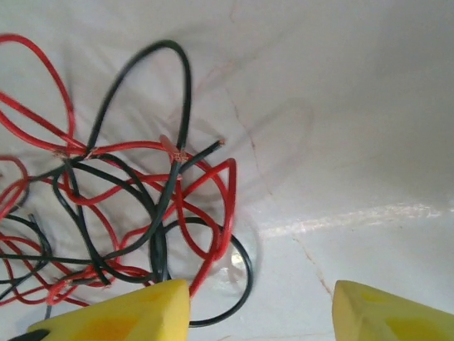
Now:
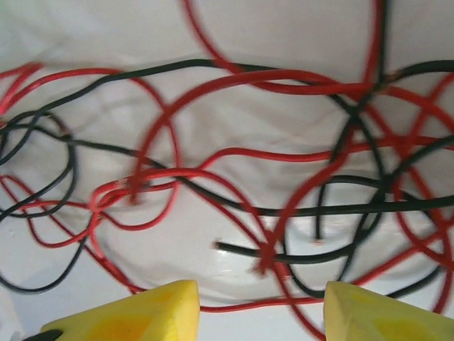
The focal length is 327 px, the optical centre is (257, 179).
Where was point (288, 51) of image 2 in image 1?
[164, 32]
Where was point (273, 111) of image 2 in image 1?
[166, 89]
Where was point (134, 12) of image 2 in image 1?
[42, 22]
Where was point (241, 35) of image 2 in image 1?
[126, 26]
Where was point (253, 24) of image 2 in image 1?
[132, 14]
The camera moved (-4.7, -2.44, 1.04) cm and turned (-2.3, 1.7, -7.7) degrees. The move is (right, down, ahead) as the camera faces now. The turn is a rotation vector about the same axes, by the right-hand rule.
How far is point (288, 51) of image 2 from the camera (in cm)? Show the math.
Match in image 1: (164, 32)
Lens distortion: small
With the camera's turn undone = (164, 32) rotated by (2.3, -1.7, 7.7) degrees = (174, 2)
Disparity in x = 174 − 288 = -114 px
Pixels from centre = 174 − 257 = -83 px
Depth = (focal length × move right − pixels from centre × move ahead) ÷ disparity = (327 × (-4.7) − (-83) × 1.04) ÷ (-114) = (-1536.9 − (-86.32)) ÷ (-114) = -1450.58 ÷ (-114) = 12.7 cm
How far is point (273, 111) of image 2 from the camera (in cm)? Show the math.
Match in image 1: (166, 89)
Lens distortion: small
With the camera's turn undone = (166, 89) rotated by (2.3, -1.7, 7.7) degrees = (168, 62)
Disparity in x = 168 − 273 = -105 px
Pixels from centre = 168 − 257 = -89 px
Depth = (focal length × move right − pixels from centre × move ahead) ÷ disparity = (327 × (-4.7) − (-89) × 1.04) ÷ (-105) = (-1536.9 − (-92.56)) ÷ (-105) = -1444.34 ÷ (-105) = 13.8 cm
